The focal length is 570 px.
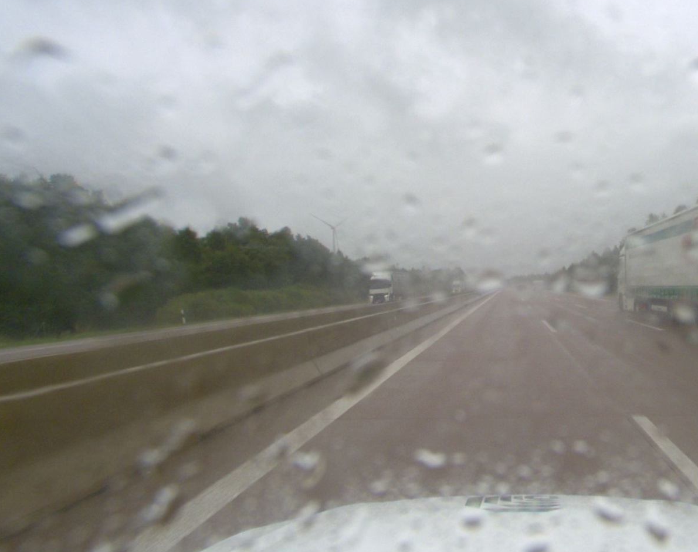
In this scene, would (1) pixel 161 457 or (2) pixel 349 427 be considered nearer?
(1) pixel 161 457

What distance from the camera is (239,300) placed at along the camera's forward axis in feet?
202

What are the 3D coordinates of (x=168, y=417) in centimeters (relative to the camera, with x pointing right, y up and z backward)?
(-159, -133, -607)

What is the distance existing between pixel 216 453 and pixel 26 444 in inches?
69.4

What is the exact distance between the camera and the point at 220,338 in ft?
39.4

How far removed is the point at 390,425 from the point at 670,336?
1180 centimetres

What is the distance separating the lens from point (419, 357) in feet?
39.8

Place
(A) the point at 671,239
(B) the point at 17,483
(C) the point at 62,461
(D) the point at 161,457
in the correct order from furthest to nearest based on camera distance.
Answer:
1. (A) the point at 671,239
2. (D) the point at 161,457
3. (C) the point at 62,461
4. (B) the point at 17,483

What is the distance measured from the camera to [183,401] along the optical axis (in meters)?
6.20

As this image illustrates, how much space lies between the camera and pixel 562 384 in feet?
26.6

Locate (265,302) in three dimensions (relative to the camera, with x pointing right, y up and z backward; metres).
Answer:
(-7.80, -2.84, -64.85)

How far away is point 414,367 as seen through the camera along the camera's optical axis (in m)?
10.9

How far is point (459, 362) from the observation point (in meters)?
11.1

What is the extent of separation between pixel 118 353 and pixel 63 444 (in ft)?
14.5

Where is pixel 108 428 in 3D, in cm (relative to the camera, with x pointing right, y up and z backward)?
(-182, -123, -531)

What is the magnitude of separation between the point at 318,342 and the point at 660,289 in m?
16.0

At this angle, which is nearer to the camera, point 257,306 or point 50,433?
point 50,433

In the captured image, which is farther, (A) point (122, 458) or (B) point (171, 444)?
(B) point (171, 444)

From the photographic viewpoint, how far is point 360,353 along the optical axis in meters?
12.0

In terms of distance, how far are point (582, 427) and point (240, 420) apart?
3.78 m

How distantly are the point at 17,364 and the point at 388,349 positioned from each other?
777cm

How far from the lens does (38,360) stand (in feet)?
26.3

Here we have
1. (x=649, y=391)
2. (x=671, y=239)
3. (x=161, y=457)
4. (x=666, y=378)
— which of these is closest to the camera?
(x=161, y=457)
